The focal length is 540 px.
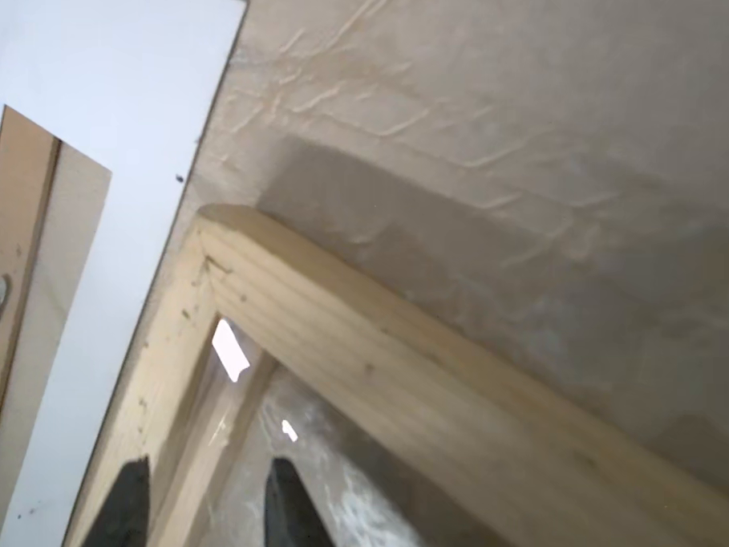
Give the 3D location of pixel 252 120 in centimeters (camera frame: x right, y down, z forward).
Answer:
(-2.5, -3.2, 11.8)

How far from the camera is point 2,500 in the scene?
6.31 inches

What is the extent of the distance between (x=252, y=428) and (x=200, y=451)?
1.3cm

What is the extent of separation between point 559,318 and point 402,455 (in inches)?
1.24

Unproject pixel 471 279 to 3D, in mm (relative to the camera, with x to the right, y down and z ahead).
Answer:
(17, 0, 102)

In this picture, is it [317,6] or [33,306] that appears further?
[33,306]

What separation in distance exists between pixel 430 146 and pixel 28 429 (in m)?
0.143

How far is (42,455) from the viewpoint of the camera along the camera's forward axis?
150 millimetres

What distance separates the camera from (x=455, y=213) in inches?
4.02

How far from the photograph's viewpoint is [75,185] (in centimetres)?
14.3

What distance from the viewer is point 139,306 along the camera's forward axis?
0.437 feet

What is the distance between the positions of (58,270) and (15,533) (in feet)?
0.257

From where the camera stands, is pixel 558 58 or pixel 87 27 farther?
pixel 87 27

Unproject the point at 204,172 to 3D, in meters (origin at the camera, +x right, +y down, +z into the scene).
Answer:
(-0.038, -0.022, 0.124)

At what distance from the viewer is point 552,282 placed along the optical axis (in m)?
0.097

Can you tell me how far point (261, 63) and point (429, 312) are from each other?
0.061 metres

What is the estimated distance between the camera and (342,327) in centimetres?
9.2

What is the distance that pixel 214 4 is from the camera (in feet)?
0.392

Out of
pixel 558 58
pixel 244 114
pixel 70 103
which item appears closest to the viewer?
pixel 558 58

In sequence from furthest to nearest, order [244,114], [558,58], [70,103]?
1. [70,103]
2. [244,114]
3. [558,58]

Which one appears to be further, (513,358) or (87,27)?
(87,27)

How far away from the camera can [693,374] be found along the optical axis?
0.092 metres
